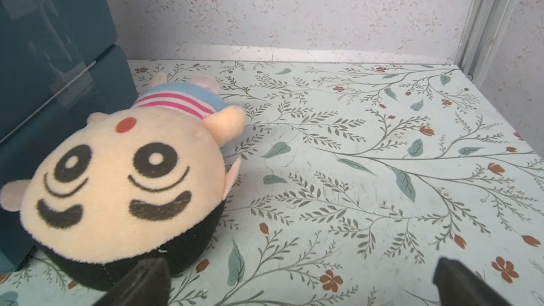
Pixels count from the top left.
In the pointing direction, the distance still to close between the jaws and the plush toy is 56 mm.
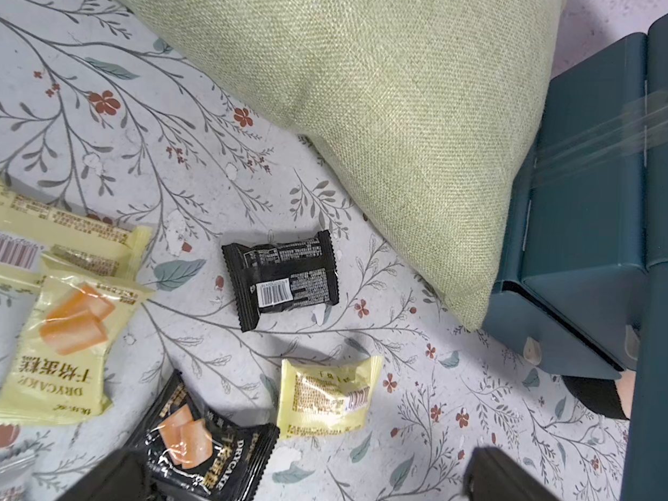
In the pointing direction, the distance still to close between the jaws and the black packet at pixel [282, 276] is 152 mm.
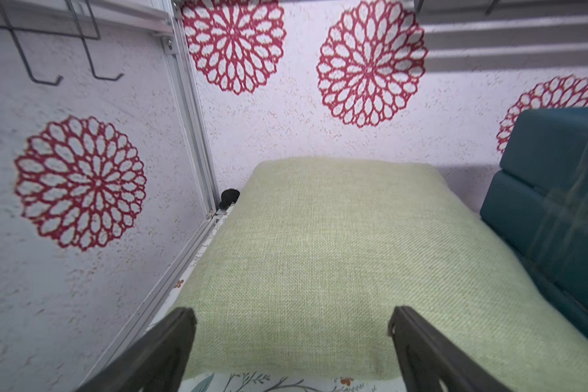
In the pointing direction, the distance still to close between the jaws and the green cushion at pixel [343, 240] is 107 mm.
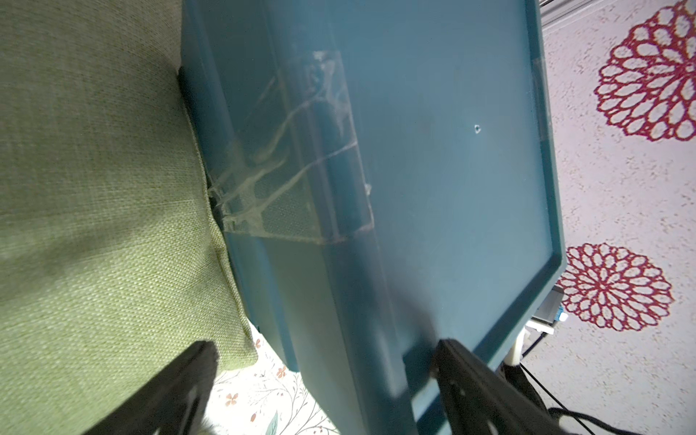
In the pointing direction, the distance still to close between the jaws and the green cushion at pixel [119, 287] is 35 mm.
